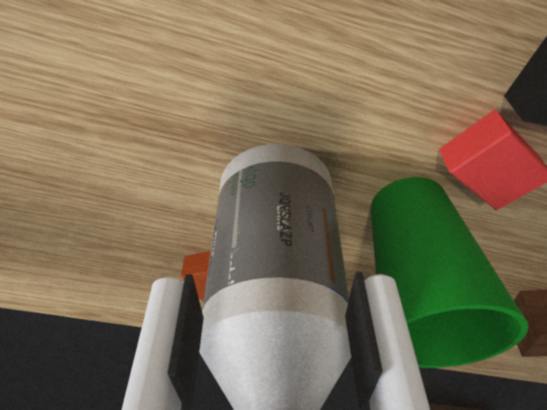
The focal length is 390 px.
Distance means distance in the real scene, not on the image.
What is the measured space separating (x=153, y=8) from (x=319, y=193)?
112 millimetres

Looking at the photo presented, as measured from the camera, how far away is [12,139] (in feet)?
0.707

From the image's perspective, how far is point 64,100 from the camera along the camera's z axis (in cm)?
19.8

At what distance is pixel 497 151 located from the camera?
0.194m

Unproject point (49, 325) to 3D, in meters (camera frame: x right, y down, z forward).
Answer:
(-0.928, 0.499, 1.638)

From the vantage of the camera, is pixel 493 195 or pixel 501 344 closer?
pixel 501 344

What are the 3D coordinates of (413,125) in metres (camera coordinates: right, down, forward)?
(0.074, -0.042, 0.208)

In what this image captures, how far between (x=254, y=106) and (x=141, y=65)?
0.185 ft

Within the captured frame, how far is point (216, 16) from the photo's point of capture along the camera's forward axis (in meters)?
0.169

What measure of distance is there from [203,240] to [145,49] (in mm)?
138

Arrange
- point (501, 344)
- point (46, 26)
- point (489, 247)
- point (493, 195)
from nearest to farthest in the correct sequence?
point (46, 26) → point (501, 344) → point (493, 195) → point (489, 247)

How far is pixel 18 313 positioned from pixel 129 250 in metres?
1.620

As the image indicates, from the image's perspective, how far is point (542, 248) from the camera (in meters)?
0.284

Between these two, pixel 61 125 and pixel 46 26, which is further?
pixel 61 125

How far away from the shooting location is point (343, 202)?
250 mm

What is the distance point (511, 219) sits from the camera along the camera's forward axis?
0.856 ft

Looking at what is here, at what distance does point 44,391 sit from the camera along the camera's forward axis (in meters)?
2.198
